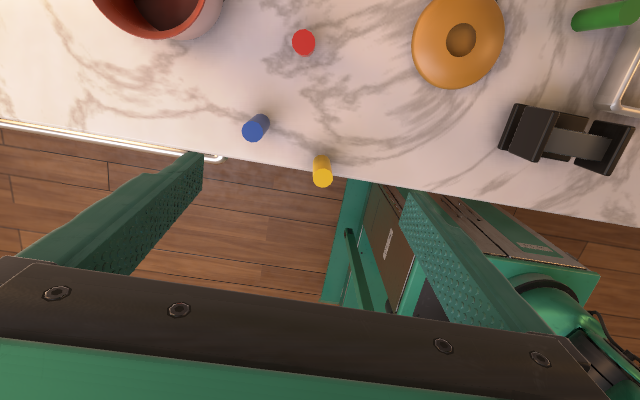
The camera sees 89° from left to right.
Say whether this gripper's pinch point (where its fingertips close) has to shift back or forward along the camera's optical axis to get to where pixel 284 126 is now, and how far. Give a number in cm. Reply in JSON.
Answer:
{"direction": "forward", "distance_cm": 21.6}

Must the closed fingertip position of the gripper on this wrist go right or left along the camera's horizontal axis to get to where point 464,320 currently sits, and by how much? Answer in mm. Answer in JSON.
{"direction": "right", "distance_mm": 65}

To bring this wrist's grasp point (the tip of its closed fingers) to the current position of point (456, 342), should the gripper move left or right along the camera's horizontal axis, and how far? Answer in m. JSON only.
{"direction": "right", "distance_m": 0.040}

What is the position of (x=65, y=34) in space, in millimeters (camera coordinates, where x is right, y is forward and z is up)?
(-296, 379, 192)

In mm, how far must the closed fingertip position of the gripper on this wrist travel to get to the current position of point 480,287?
117

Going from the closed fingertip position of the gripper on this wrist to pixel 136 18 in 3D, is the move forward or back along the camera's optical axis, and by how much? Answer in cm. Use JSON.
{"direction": "forward", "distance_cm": 14.2}

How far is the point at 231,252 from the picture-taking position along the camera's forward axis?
5.034 ft

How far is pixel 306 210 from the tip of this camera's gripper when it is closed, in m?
1.26

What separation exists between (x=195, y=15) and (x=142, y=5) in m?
0.11

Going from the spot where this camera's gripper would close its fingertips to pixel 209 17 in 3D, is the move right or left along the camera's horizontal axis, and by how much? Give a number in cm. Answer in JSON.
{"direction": "left", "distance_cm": 11.0}

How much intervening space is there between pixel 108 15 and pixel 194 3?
96 mm

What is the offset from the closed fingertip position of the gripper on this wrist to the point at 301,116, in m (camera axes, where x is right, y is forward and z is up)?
(-0.015, 0.212, 0.102)

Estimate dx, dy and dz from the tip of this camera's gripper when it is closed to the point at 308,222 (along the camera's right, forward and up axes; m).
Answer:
(-0.044, 1.277, -0.108)

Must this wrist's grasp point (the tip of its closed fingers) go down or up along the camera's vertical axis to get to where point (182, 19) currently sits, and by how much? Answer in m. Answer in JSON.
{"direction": "up", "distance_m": 0.200}

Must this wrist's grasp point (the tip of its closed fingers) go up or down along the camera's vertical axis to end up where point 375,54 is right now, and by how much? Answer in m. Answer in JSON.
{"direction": "up", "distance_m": 0.170}

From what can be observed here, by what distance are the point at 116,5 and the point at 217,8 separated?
0.10 metres

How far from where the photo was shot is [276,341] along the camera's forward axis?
66mm

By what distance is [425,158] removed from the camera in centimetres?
44.4

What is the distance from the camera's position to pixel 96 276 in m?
0.07

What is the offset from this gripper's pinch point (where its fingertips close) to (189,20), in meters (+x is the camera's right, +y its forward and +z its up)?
(-0.116, 0.104, 0.166)
